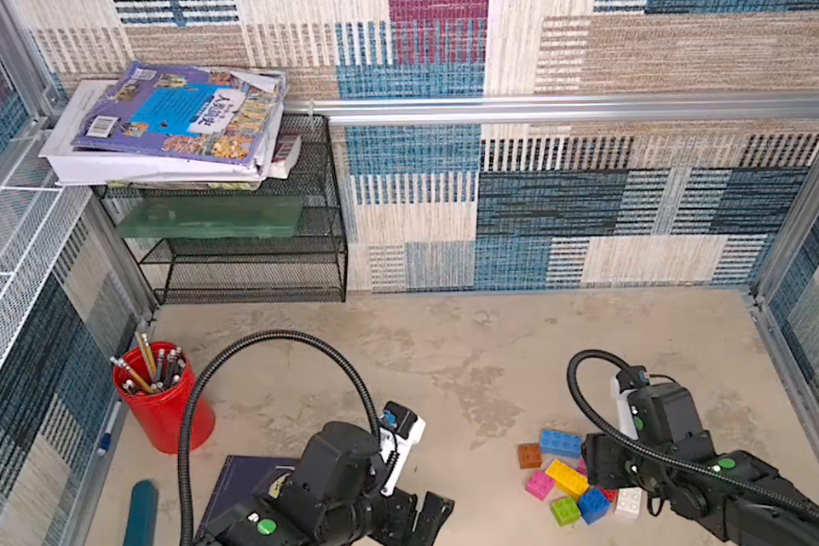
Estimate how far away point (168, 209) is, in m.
1.011
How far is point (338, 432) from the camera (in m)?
0.611
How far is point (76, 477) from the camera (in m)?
1.037
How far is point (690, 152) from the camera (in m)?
1.051
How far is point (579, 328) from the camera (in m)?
1.200
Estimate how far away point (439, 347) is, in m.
1.157
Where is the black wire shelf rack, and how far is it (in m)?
(284, 235), 0.962 m
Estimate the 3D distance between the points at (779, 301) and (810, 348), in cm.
12.6
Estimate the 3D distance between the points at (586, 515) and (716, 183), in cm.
60.9
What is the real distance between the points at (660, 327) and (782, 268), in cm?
25.7
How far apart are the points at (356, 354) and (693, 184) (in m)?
0.650
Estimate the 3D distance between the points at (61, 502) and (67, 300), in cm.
31.4
